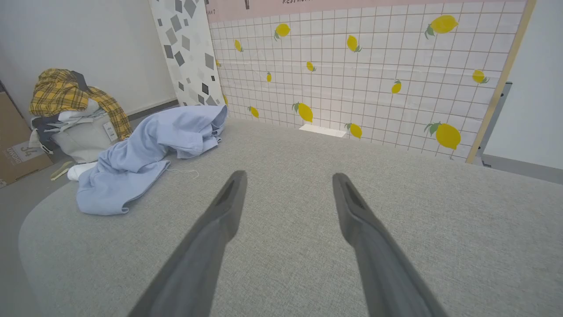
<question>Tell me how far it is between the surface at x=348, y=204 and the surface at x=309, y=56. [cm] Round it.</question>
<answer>95 cm</answer>
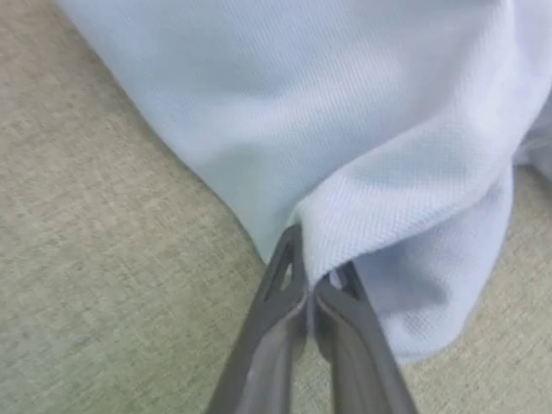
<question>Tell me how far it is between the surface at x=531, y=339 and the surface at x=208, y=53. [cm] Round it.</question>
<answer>16 cm</answer>
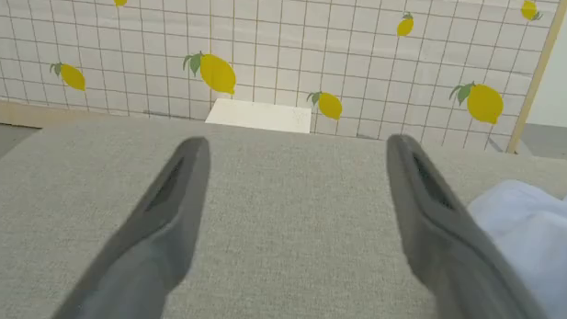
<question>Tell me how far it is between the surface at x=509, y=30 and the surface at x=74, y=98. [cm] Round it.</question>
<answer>97 cm</answer>
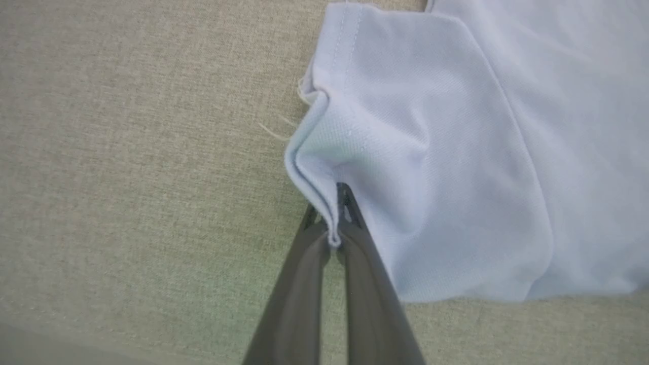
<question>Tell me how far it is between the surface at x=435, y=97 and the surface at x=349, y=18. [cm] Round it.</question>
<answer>6 cm</answer>
